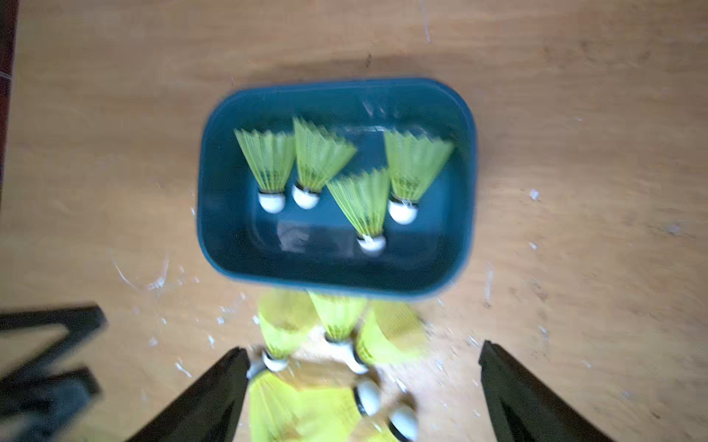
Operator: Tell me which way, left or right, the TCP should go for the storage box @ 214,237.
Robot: left
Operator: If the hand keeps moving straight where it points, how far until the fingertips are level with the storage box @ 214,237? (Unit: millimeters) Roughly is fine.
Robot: roughly 144 mm
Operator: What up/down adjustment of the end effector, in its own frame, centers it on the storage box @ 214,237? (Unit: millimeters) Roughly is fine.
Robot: down 33 mm
